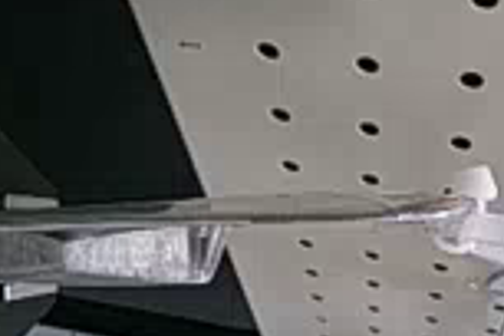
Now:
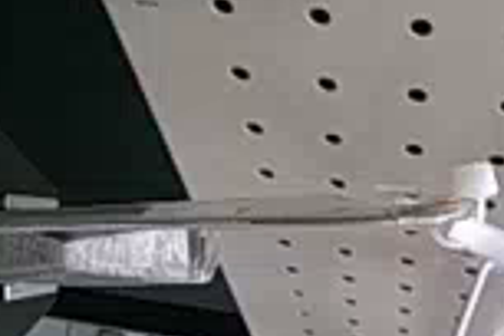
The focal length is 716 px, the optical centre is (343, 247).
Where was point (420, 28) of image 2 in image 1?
[470, 80]
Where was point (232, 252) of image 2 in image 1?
[257, 278]
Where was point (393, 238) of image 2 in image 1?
[423, 274]
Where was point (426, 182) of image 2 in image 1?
hidden
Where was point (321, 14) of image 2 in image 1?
[369, 63]
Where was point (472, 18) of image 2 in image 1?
out of view
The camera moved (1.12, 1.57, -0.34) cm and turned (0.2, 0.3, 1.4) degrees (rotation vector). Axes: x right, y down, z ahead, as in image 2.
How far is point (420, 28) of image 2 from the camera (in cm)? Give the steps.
Match in image 1: (470, 80)
Lens distortion: small
Corrected for the turn = (470, 80) rotated by (-0.2, -0.3, -1.4) degrees = (462, 80)
Parallax in y = 80 - 28 = 52 px
Pixels from centre = 80 - 247 = -167 px
Depth = (focal length · move down - pixels from centre · move ahead) / parallax = (716 · 1.57 - (-167) · (-0.34)) / 52 = (1124.12 - 56.78) / 52 = 1067.34 / 52 = 20.5 cm
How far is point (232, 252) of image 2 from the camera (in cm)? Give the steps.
Match in image 1: (257, 278)
Lens distortion: small
Corrected for the turn = (257, 278) rotated by (-0.2, -0.3, -1.4) degrees = (254, 283)
Parallax in y = 283 - 252 = 31 px
Pixels from centre = 283 - 247 = 36 px
Depth = (focal length · move down - pixels from centre · move ahead) / parallax = (716 · 1.57 - 36 · (-0.34)) / 31 = (1124.12 - (-12.24)) / 31 = 1136.36 / 31 = 36.7 cm
